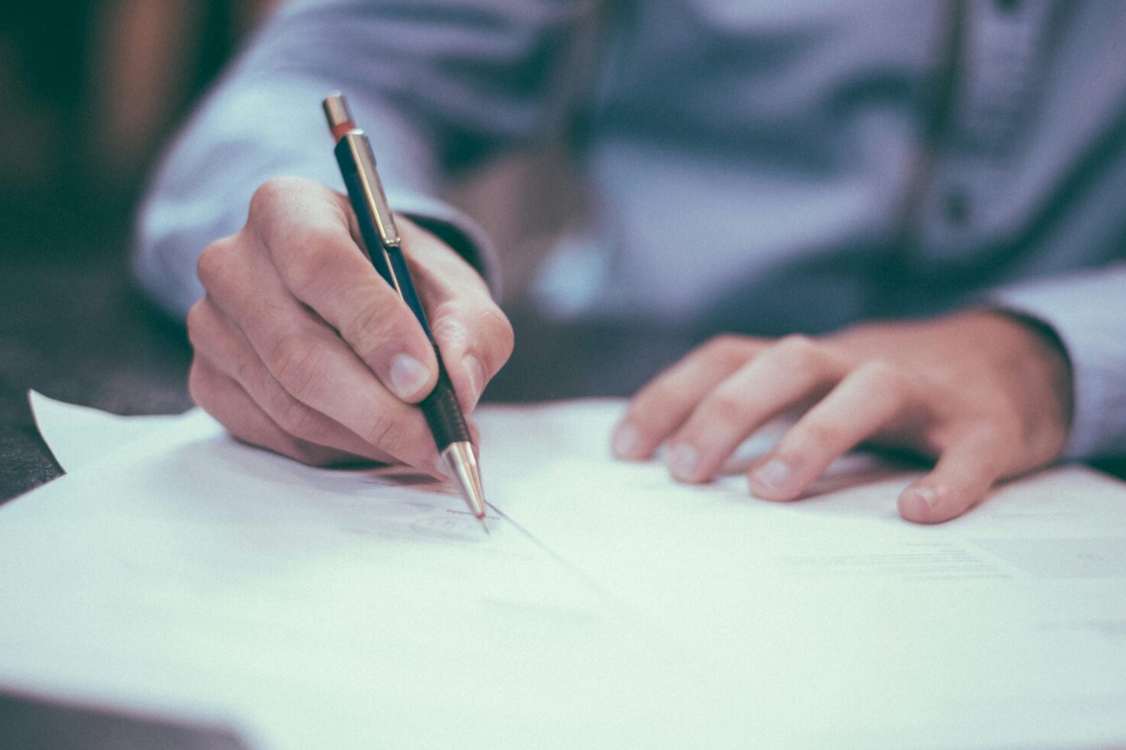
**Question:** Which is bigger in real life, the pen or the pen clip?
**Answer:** Size-wise, of the pen and the pen clip, the bigger one is the pen.

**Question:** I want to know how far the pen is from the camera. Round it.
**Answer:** The range from the camera to the pen is 0.31 metres.

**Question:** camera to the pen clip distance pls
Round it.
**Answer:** The range from the camera to the pen clip is 0.32 metres.

